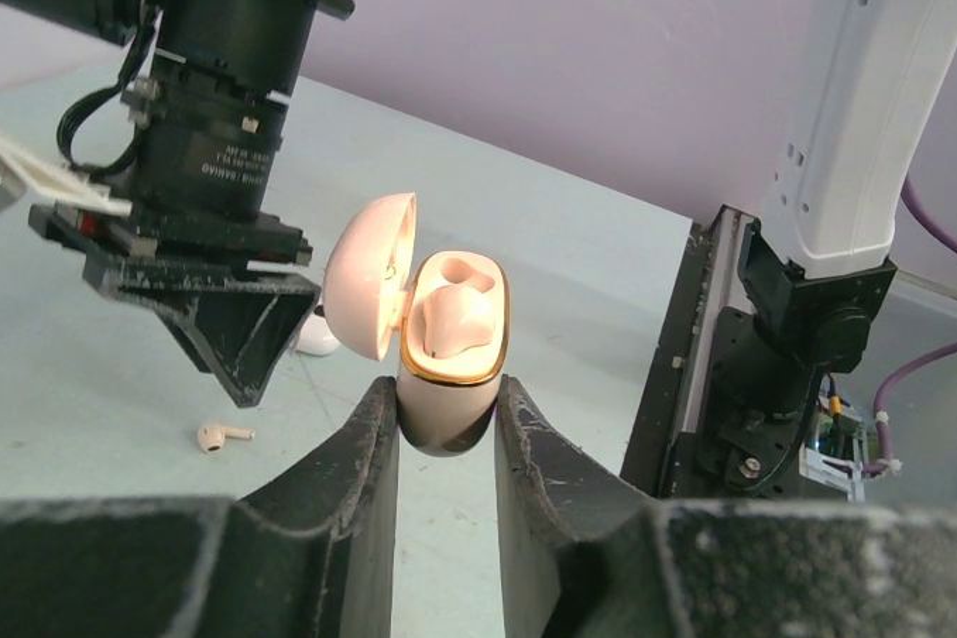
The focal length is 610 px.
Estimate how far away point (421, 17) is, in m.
0.727
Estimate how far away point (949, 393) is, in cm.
52.9
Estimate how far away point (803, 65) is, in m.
0.314
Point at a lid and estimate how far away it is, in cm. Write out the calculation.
Location: (369, 264)
Edge pixels: (328, 263), (407, 279)
Size in pixels = sqrt((407 - 328)**2 + (279 - 263)**2) = 81 px
Real size ~ 1.7 cm
Distance = focal length * real size / size in pixels = 610 * 1.7 / 81 = 12.8 cm
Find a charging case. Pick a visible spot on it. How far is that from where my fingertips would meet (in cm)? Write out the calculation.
Where the fingertips would meet: pixel (453, 388), depth ~ 14.9 cm
Charging case: pixel (443, 308), depth ~ 12.3 cm
Ahead = object depth - fingertip depth = 12.3 - 14.9 = -2.6 cm
Right of the fingertips ~ -0.1 cm
Down from the fingertips ~ -1.9 cm
Straight-line distance = sqrt(ahead**2 + right**2 + down**2) = sqrt((-2.6)**2 + (-0.1)**2 + (-1.9)**2) = 3.2 cm
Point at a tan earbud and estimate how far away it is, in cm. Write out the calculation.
Location: (211, 434)
Edge pixels: (198, 438), (251, 438)
Size in pixels = 251 - 198 = 53 px
Real size ~ 3.1 cm
Distance = focal length * real size / size in pixels = 610 * 3.1 / 53 = 35.7 cm
